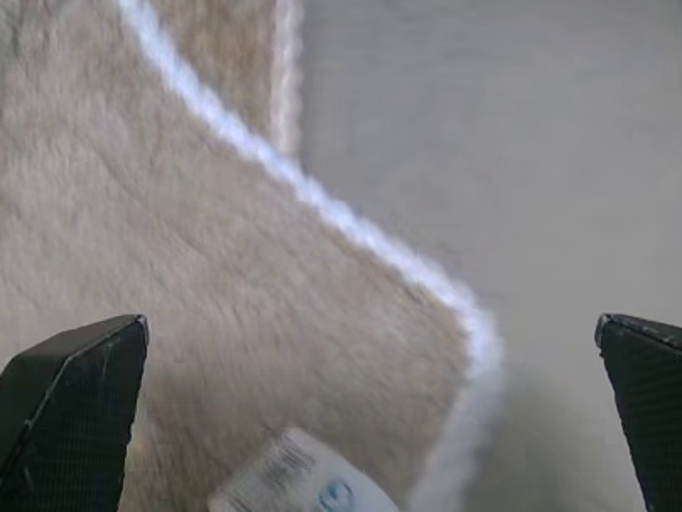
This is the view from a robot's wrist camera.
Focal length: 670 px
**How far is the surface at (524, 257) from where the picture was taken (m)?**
0.169 m

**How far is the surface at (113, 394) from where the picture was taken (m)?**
0.087 m

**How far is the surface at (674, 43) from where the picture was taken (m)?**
0.232 m

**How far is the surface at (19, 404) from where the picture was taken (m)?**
0.066 m

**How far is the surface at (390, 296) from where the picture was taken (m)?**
0.152 m

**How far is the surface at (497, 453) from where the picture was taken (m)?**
0.130 m

